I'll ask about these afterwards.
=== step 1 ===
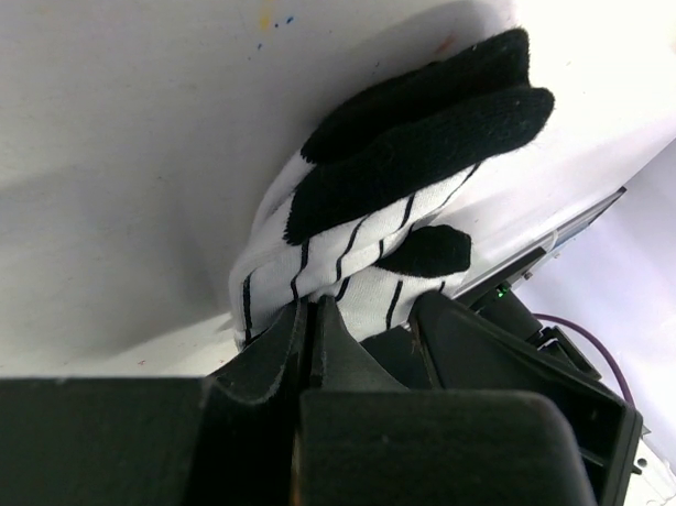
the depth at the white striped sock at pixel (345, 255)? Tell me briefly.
124 millimetres.
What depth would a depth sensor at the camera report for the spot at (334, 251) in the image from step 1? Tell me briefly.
Roughly 117 millimetres.
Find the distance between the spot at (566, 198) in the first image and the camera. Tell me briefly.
About 361 millimetres.
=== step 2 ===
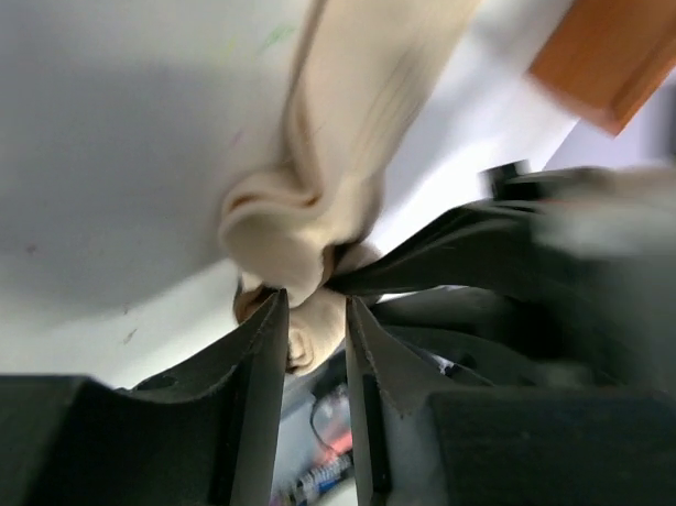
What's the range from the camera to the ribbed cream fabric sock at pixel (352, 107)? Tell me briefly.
Approximately 159 millimetres.
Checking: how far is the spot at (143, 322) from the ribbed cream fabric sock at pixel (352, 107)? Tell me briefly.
They're about 108 millimetres apart.
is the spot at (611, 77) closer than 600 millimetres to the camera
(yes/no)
Yes.
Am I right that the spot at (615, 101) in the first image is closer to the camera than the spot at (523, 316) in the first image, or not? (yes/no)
Yes.
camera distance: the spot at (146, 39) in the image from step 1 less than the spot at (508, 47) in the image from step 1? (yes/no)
Yes.
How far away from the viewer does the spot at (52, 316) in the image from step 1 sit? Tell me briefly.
About 86 millimetres.
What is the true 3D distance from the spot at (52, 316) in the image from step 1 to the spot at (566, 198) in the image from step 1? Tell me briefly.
Roughly 376 millimetres in a straight line.
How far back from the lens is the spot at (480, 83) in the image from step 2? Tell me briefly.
237 millimetres.
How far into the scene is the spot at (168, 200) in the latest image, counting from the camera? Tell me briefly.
Maybe 123 millimetres.
